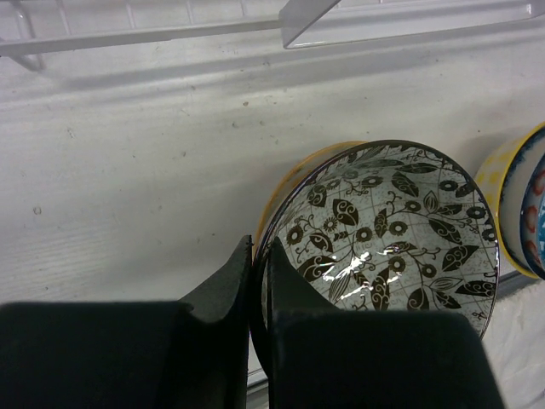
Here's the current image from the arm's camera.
1. depth from camera for the point at (457, 224)
Report lengths in centimeters. Digits only.
15.7
2. From the camera, how far is the point at (1, 233) in centimeters? Digits only.
17.9
3. does the point at (323, 27) exceed 28 cm in distance from the camera
Write 1 for yes and 0 for no.
0
4. What's the distance from my viewpoint to the point at (407, 123) in centimeters? Digits only.
25.2
5. How far is the point at (457, 224) located from the point at (174, 164) in centimeters? Digits only.
15.9
